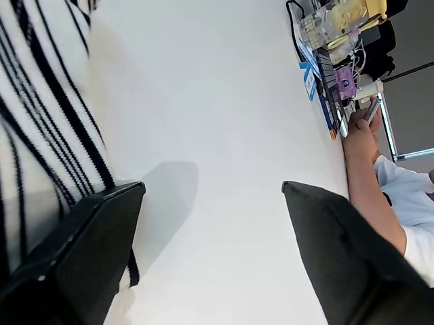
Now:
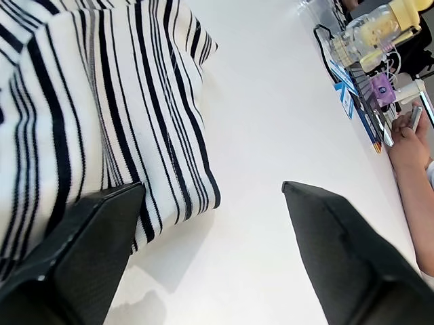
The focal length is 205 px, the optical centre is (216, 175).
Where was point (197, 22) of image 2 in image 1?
out of view
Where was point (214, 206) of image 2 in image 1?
moved
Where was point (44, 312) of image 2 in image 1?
on the gripper
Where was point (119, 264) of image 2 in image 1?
on the gripper
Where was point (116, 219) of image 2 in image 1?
on the gripper
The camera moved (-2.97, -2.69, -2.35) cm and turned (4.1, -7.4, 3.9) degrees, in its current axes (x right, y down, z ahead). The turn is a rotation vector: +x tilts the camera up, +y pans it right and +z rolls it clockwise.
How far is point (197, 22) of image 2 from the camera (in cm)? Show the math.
Match in image 1: out of view, so can't triangulate
Depth ≈ 14.9 cm
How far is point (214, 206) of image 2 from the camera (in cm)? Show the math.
Match in image 1: it moved, so can't triangulate
Depth ≈ 12.5 cm
